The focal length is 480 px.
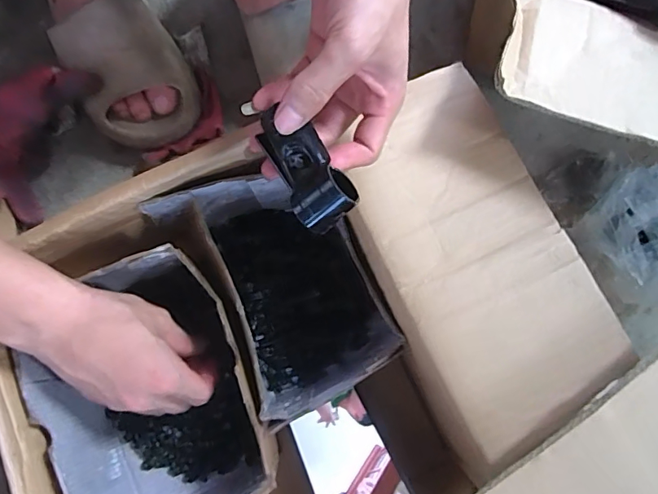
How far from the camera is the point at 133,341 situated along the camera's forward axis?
0.34 metres

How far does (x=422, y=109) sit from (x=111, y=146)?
33.4 cm

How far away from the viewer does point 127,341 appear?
1.110 ft

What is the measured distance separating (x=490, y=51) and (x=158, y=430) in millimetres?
475

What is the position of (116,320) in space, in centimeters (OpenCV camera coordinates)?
(-15.1, 5.2, 33.9)

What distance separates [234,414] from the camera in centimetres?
43.4

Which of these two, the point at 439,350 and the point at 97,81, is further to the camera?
the point at 97,81

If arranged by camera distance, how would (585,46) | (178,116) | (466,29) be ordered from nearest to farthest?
(585,46) < (178,116) < (466,29)

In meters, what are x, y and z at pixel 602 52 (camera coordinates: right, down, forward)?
(0.201, -0.143, 0.352)

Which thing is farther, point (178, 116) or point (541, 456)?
point (178, 116)

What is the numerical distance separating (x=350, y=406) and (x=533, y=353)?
16.5 centimetres

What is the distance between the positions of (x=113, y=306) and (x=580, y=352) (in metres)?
0.33

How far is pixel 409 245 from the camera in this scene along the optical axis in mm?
349

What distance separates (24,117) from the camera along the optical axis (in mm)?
465

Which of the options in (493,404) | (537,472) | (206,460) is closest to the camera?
(537,472)

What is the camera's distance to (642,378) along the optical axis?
1.000ft

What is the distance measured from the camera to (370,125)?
0.31m

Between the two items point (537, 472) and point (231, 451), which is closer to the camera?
point (537, 472)

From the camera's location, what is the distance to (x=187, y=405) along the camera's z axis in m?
0.38

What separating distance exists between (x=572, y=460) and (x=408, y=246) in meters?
0.17

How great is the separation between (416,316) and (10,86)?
45.3 cm

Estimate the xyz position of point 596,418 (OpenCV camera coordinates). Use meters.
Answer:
(0.165, 0.106, 0.294)

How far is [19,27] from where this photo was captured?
0.53 m
